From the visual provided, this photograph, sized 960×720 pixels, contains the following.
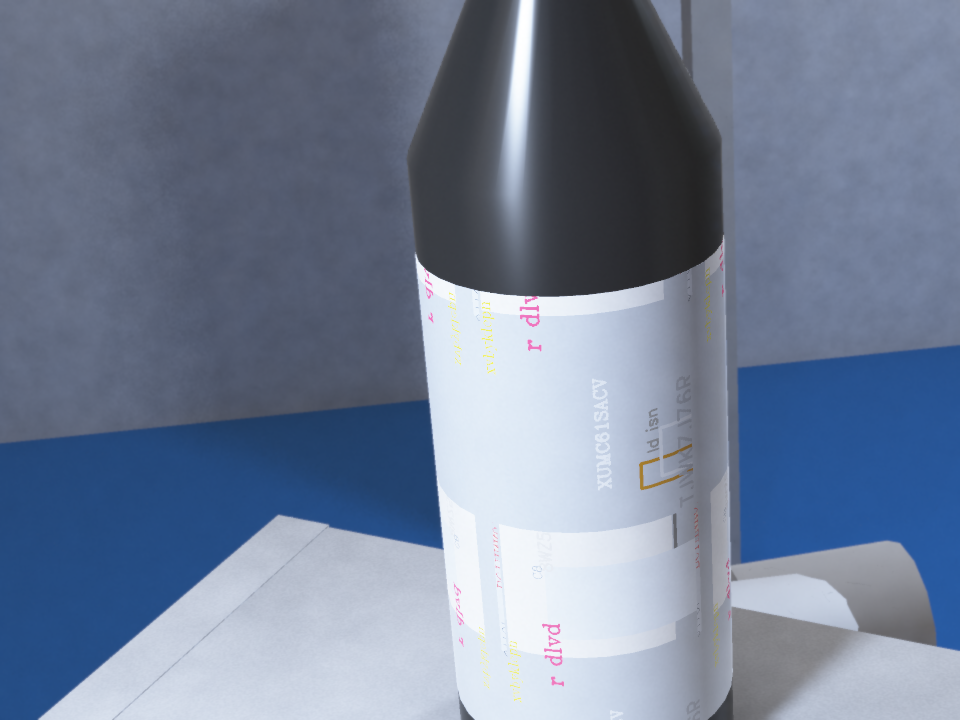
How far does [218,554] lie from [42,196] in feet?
2.90

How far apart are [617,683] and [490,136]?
0.12m

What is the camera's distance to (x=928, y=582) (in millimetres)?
3089

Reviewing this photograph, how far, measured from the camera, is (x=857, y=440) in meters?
3.60

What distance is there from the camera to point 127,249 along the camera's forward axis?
3.74 m

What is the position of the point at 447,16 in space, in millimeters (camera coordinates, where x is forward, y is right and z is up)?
(3591, -67, 704)

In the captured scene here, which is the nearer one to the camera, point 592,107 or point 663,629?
point 592,107

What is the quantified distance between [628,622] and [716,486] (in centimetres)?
3.5

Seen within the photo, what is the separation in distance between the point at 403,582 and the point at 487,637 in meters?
0.11

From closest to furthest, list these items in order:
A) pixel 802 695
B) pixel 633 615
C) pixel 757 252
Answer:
pixel 633 615 → pixel 802 695 → pixel 757 252

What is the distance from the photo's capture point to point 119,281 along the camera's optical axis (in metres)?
3.77

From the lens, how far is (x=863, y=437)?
3609 mm

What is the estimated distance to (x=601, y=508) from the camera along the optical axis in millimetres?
361

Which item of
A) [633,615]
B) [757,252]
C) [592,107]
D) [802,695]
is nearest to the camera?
[592,107]

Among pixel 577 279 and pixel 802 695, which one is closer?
pixel 577 279

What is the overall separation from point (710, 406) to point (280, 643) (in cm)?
15.5

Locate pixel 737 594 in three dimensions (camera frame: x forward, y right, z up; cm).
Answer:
(95.0, 14.0, -12.7)

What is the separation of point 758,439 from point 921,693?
3.25 m

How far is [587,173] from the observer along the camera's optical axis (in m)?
0.33

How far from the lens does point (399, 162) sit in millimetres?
3708

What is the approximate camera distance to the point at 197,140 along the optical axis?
3.65 m

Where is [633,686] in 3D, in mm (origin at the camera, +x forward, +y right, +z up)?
(380, 33, -71)

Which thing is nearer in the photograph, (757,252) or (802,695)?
(802,695)
